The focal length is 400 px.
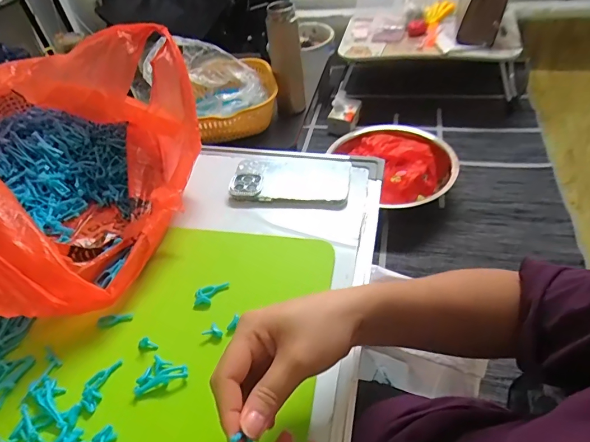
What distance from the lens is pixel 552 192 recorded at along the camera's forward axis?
1.104 metres

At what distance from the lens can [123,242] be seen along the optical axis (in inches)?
18.29

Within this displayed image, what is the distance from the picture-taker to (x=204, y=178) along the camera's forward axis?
57.8 centimetres

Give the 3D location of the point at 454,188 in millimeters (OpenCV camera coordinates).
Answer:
(455, -92, 1164)

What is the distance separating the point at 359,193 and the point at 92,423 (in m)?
0.389

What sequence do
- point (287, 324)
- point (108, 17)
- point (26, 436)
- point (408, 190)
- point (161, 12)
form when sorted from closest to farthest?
point (287, 324) < point (26, 436) < point (408, 190) < point (108, 17) < point (161, 12)

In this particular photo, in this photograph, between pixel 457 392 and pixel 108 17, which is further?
pixel 108 17

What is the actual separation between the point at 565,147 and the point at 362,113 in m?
0.604

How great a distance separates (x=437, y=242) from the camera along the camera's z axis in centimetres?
105.2

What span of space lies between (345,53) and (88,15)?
1.260m

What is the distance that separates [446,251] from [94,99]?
0.862m

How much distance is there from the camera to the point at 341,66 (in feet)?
5.177

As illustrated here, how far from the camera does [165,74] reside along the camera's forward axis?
0.514 m

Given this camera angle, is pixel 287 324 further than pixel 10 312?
No

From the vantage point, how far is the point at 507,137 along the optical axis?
126.3 cm

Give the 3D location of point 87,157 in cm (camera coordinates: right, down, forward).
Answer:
(-30.3, -9.3, 56.8)

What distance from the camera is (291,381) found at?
0.270 m

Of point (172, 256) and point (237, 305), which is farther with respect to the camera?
point (172, 256)

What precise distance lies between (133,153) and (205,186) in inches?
4.31

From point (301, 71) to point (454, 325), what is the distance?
625mm

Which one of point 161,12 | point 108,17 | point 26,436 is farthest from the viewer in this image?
point 161,12

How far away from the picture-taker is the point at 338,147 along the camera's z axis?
119.3 centimetres

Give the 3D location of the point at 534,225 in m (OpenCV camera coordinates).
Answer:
(0.608, 0.012, 1.044)
